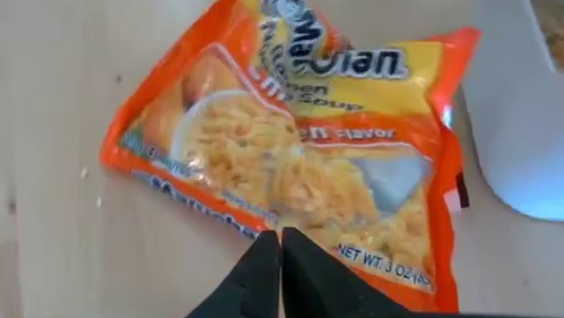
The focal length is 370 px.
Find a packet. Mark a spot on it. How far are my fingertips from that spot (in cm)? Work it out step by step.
Where the fingertips would meet: at (275, 251), depth ≈ 10.9 cm
Packet: at (279, 127), depth ≈ 13.1 cm
Ahead = object depth - fingertip depth = 13.1 - 10.9 = 2.2 cm
Right of the fingertips ≈ 0.4 cm
Down from the fingertips ≈ -4.0 cm
Straight-line distance = √(ahead² + right² + down²) = √(2.2² + 0.4² + (-4.0)²) = 4.6 cm
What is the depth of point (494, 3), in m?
0.17
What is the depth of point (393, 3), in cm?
22.0
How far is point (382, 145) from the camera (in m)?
0.13
